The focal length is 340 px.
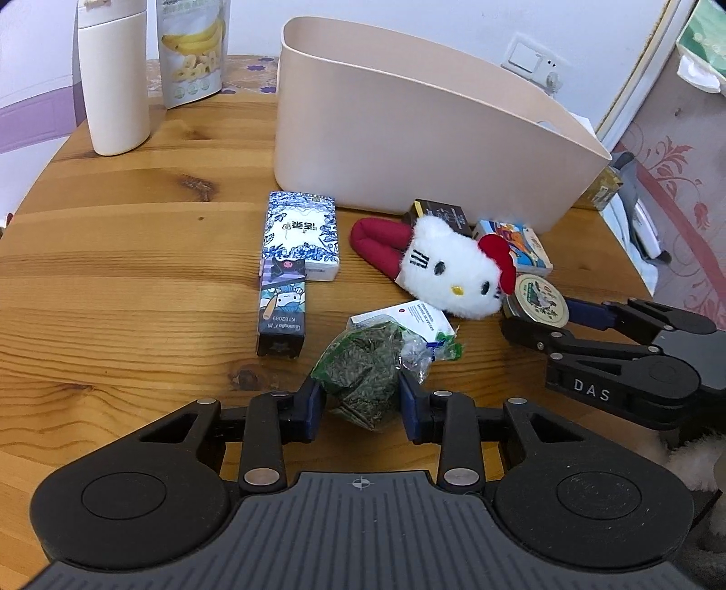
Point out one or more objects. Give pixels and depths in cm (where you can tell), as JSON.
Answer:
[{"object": "red bow", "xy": [499, 257], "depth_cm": 18.9}, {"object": "small white box", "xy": [409, 318]}, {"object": "banana-chip pouch", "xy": [193, 50], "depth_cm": 26.9}, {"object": "slim dark cartoon box", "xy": [282, 311], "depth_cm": 16.8}, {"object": "wooden table", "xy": [114, 282], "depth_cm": 17.4}, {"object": "white flask", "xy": [114, 77], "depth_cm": 17.8}]

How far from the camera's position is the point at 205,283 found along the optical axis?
19.2 cm

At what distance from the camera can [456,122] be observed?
18.3 cm

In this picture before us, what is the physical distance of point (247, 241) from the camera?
218 millimetres

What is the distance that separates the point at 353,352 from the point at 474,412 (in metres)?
0.062

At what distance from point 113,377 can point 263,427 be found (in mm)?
126

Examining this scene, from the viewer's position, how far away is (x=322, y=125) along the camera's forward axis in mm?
184

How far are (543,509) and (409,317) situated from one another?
0.475ft

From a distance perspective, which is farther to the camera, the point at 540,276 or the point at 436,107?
the point at 540,276

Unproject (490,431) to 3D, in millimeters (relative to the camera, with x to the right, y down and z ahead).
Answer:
(39, 41, 92)

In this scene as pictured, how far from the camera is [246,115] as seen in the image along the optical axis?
31.7 centimetres

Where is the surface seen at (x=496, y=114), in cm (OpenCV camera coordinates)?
(8.4, -11.3, 17.5)

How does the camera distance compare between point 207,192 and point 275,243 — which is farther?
point 207,192

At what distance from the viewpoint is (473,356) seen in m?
0.211

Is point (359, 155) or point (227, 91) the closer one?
point (359, 155)

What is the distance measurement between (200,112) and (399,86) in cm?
26.4

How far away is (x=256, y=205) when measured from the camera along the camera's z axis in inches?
9.44

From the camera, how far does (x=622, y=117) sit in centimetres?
60.6
